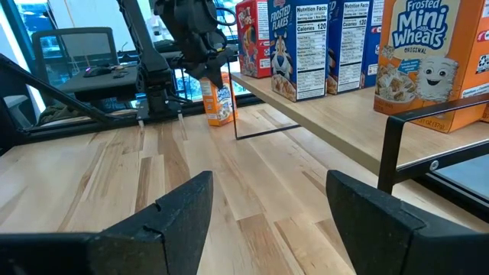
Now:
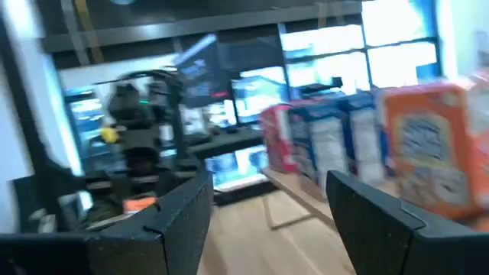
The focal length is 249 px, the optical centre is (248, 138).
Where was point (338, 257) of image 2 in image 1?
[299, 164]
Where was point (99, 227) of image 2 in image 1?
[52, 127]
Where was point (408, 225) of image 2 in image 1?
on the gripper
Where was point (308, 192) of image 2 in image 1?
[279, 93]
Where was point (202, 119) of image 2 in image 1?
hidden
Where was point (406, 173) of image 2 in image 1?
[390, 68]
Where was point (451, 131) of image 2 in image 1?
[459, 10]
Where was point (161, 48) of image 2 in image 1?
out of view
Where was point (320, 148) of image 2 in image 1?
[301, 39]
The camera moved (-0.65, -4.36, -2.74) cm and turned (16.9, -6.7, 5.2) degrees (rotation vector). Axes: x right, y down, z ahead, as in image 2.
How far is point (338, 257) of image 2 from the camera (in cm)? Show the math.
Match in image 1: (299, 164)
Lens distortion: small
With the camera's turn undone = (299, 164) rotated by (-16.9, 6.7, -5.2) degrees = (342, 238)
Shift in y = 238 - 257 = -19 px
Pixels from centre = 238 - 138 = 100 px
Depth = (focal length * move down - pixels from centre * move ahead) / shift = (249 * (-4.36) - 100 * (-2.74)) / (-19) = (-1085.64 - (-274)) / (-19) = -811.64 / (-19) = 42.7 cm
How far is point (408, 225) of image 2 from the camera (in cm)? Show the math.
Match in image 1: it moves with the camera, so can't triangulate
Depth ~ 6.0 cm
